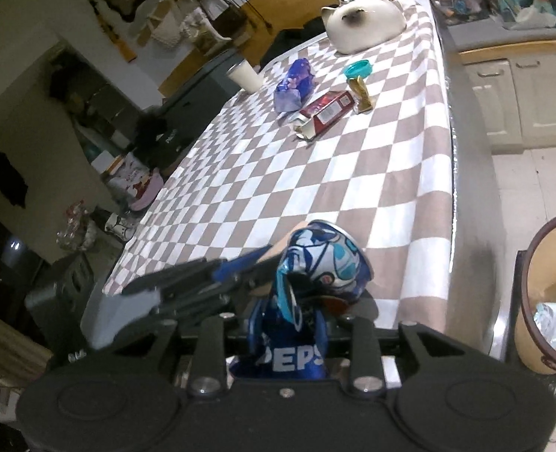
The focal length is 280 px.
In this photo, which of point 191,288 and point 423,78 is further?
point 423,78

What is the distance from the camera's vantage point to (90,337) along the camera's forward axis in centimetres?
15.3

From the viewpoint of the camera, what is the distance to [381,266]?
0.187 metres

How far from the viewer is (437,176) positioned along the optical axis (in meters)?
0.187

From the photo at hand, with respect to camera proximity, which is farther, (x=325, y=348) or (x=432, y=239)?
(x=432, y=239)

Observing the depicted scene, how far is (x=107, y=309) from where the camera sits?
7.58 inches

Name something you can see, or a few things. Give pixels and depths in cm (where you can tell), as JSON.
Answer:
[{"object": "bin", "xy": [536, 276]}, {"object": "crushed blue can", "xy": [316, 272], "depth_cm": 12.2}]

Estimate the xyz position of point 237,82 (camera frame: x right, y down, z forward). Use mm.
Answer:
(-129, -446, 772)

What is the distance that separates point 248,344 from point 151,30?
2.443 m

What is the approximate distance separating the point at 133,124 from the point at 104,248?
113.7cm

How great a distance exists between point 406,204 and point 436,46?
1.047ft

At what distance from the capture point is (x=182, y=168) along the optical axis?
75.2 centimetres

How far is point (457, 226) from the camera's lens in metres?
0.166

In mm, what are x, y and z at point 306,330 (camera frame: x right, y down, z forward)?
(12, 45, 113)

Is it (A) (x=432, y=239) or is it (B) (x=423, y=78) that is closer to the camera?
(A) (x=432, y=239)

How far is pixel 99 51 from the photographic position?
1758mm

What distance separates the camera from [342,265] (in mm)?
125

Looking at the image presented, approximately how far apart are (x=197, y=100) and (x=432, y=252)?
1875 millimetres
